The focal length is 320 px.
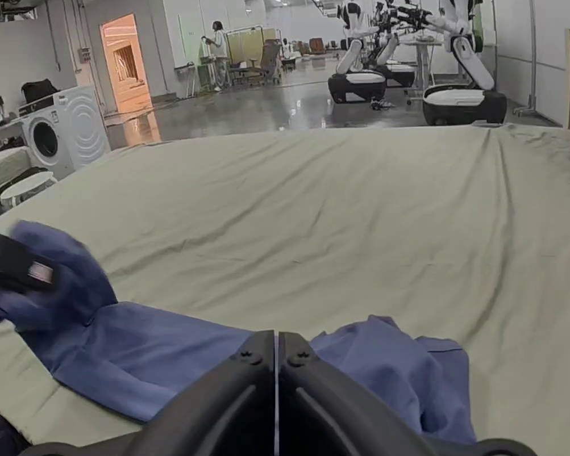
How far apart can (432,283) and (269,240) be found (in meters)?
0.270

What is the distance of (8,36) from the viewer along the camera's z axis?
451.1 centimetres

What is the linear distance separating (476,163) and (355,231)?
44.0cm

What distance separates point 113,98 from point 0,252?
843.1 centimetres

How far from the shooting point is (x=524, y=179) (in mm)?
608

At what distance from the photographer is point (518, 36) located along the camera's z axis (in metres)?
2.561

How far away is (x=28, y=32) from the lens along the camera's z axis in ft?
16.229

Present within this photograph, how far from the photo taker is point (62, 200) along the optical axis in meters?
0.874

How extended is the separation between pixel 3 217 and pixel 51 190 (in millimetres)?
223

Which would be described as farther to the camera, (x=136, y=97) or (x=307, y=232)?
(x=136, y=97)

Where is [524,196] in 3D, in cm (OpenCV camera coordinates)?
(49.3, -5.5, 54.9)

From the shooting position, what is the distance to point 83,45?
19.977ft

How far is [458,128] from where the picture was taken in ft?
3.256

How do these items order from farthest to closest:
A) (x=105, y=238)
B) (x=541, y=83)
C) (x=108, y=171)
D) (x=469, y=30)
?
(x=541, y=83)
(x=469, y=30)
(x=108, y=171)
(x=105, y=238)

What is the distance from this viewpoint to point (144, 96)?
7124 mm

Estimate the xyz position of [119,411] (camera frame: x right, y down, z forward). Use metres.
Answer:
(-0.167, 0.193, 0.273)

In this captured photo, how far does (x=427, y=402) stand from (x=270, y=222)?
42.9 cm

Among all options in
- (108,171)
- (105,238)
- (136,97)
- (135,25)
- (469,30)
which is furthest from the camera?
(136,97)

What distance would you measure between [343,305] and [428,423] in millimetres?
197

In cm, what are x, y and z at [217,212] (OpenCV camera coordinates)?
(-14.1, -3.2, 66.3)

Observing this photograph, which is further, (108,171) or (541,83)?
(541,83)

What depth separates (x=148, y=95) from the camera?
7.116m

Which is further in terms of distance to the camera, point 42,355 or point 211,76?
point 211,76
